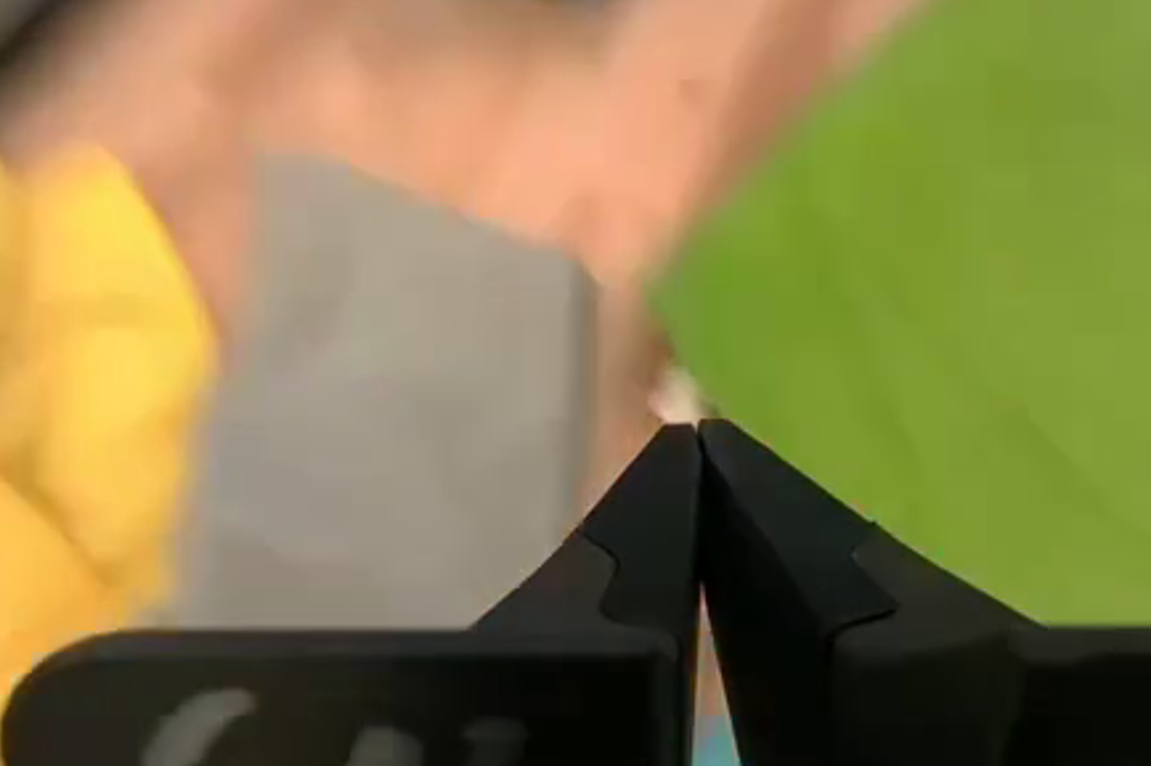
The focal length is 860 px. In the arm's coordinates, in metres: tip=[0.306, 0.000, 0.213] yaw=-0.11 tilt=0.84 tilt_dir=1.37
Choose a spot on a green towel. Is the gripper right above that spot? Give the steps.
Green towel: pixel (1056, 300)
Spot straight below the gripper: (581, 656)
Offset right in the image: about 0.209 m
Offset up in the image: about 0.150 m
Image right, in the arm's axes = (cos(yaw), sin(yaw)) = (cos(-0.11), sin(-0.11)) = (0.994, -0.110)
Image up, in the arm's axes = (-sin(yaw), cos(yaw)) = (0.110, 0.994)
Move = offset right * image right + offset up * image up = 0.209 * (0.994, -0.110) + 0.150 * (0.110, 0.994) = (0.224, 0.126) m
Target = tip + move = (0.306, 0.000) + (0.224, 0.126) = (0.530, 0.126) m
Length of the move = sqrt(0.224^2 + 0.126^2) = 0.257 m
Lined up (within 0.02 m)? 0.257 >= 0.02, so no
